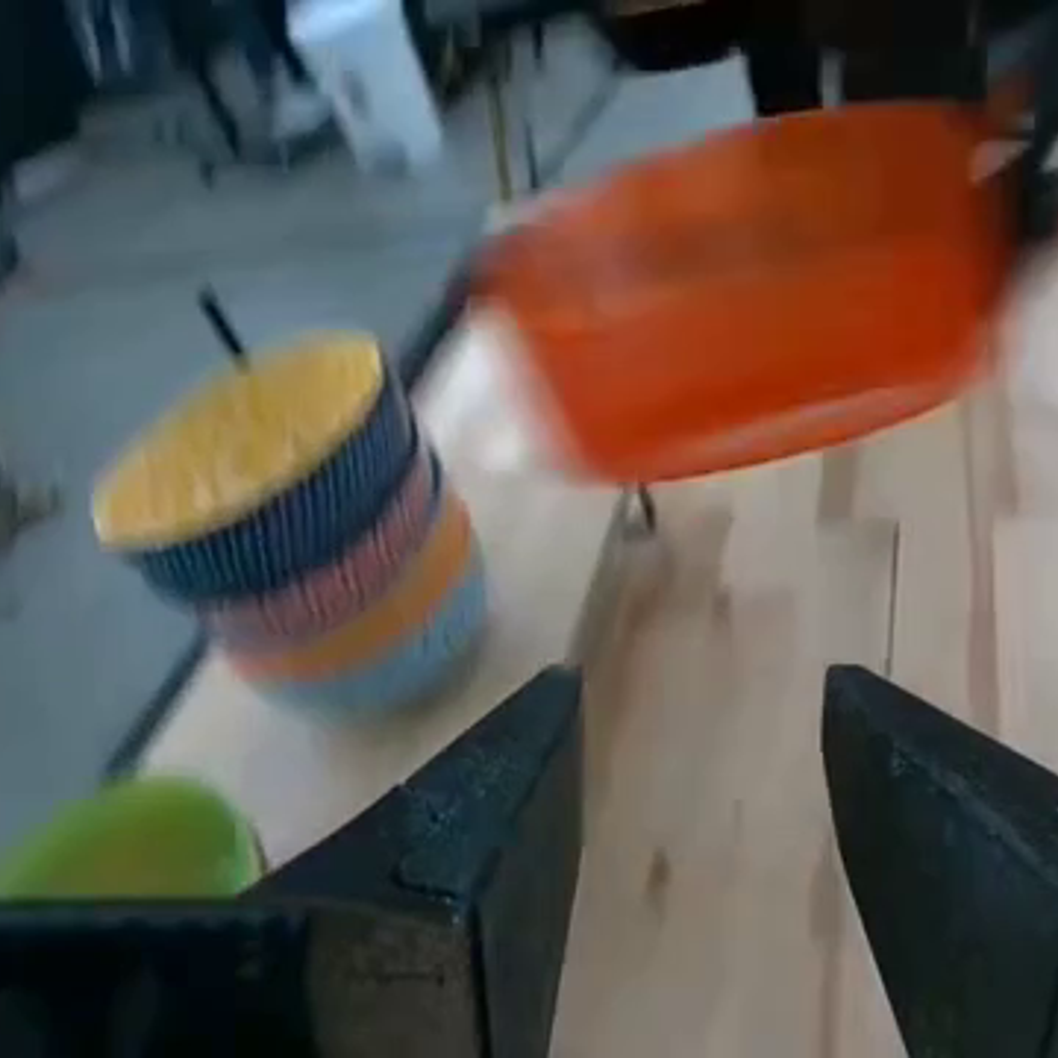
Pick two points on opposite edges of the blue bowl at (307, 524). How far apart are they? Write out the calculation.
Physical size ≈ 10.4 cm
Opposite edges: (171, 596), (417, 435)
Size in the image = √((417 - 171)² + (596 - 435)²) = 294 px
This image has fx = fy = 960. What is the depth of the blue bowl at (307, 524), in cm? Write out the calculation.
Depth = focal length × physical size / size in the image = 960 × 10.4 / 294 = 34.0 cm
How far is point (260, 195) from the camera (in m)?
4.33
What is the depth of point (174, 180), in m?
4.88
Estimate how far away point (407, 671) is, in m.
0.38
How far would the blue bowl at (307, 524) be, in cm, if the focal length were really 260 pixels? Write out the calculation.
Depth = focal length × physical size / size in the image = 260 × 10.4 / 294 = 9.2 cm
